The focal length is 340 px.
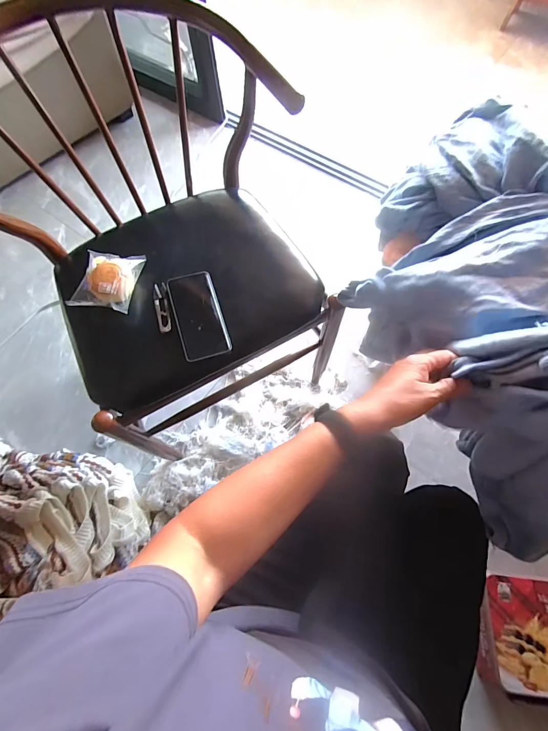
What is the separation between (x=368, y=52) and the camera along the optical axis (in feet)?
4.976

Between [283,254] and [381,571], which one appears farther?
[283,254]

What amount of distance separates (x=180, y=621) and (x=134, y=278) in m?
0.519

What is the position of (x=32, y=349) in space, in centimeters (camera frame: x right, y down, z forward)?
(-72.0, -4.8, 101.5)

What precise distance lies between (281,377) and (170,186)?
36.69 inches

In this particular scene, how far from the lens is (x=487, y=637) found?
26.27 inches

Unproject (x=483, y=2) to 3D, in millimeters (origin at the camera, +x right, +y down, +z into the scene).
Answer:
(862, -1489, 1400)

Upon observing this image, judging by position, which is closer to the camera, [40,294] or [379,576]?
[379,576]

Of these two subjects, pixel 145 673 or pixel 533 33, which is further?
pixel 533 33

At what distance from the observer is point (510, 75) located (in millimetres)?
1390

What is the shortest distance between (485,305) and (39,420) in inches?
41.81

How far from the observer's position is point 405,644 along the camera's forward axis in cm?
45.8

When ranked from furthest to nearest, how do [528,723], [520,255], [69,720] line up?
[528,723]
[520,255]
[69,720]

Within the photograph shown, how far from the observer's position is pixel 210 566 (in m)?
0.274

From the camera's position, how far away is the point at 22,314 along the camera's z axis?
1058 mm

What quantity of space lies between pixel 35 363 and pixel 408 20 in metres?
2.036

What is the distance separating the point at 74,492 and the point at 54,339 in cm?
49.2

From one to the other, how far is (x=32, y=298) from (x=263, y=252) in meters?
0.860

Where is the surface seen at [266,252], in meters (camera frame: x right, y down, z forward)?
(-0.015, -0.208, 0.631)

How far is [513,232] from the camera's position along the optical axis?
15.41 inches

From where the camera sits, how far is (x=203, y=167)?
1.186 m

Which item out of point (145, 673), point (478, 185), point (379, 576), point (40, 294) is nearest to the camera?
point (145, 673)

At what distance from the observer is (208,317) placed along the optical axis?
56.6 cm
